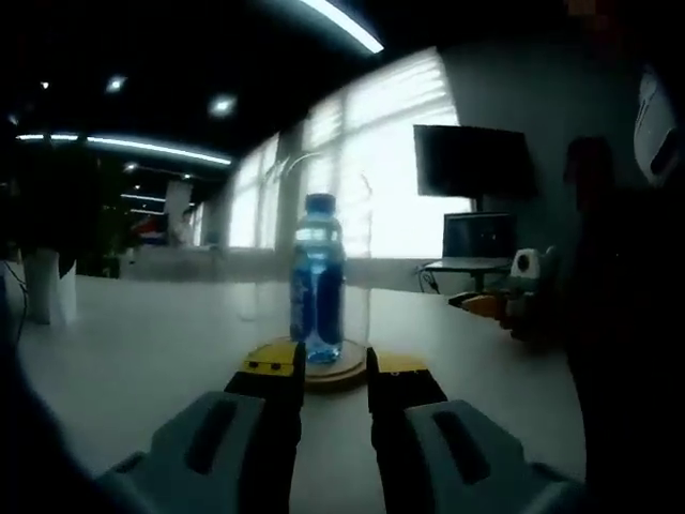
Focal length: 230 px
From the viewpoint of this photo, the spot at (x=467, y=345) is 0.324 m away.
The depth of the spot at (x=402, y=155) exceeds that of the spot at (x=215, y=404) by 1.545 m.
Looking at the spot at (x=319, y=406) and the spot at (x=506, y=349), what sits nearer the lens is the spot at (x=319, y=406).
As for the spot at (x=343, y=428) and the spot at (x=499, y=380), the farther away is the spot at (x=499, y=380).
